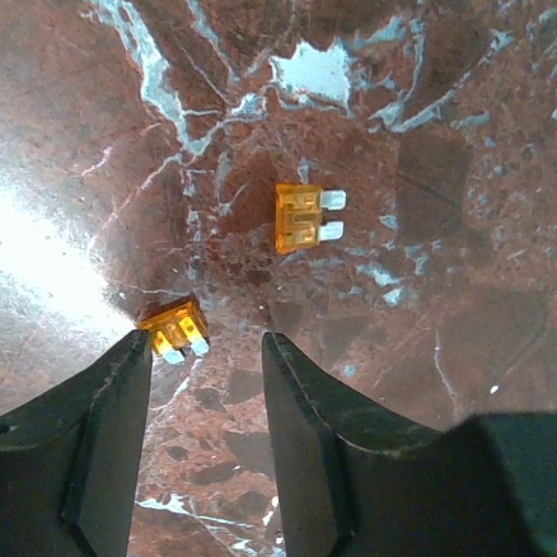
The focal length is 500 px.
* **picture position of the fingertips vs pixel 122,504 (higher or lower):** Higher
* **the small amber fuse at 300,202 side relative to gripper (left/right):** Right
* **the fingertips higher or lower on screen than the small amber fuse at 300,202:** Lower
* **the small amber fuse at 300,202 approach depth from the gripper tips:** 0.8 inches
